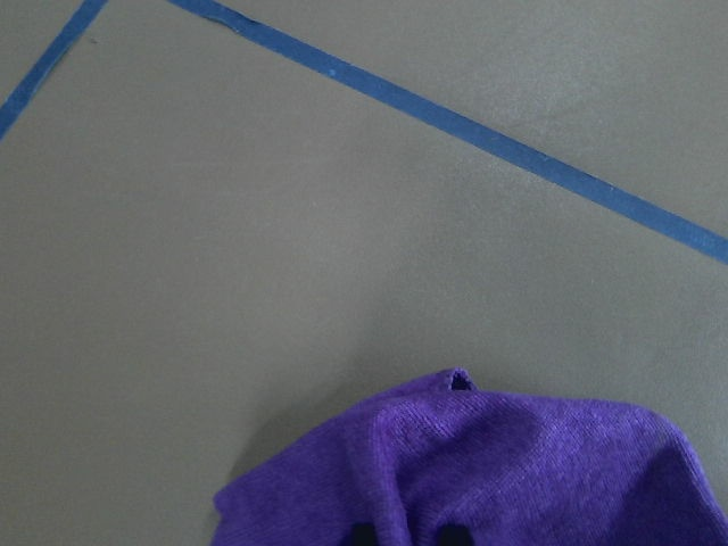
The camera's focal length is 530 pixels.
**what is distance between point column 82, row 30 and point column 702, row 370
Measure in mm.**
Roughly 296 mm.

**How far apart, point to point, are point column 16, row 75 and point column 424, row 300? Measure in mm.**
Roughly 203 mm.

**how far apart point column 651, row 114 and point column 423, row 333
Measure in mm.**
Roughly 138 mm.

**quick q: point column 424, row 300 under 400 mm from the cam?**
Yes.

**Depth reading at point column 46, row 396? Measure in mm.**
Roughly 198 mm.

**Is distance camera to point column 651, row 114 smaller than 100 mm?**
No.

**distance camera point column 423, row 333
Measure in mm.**
Roughly 204 mm.

**If I'm looking through this camera, how far away is point column 16, row 75? Measure in mm.**
Roughly 229 mm.

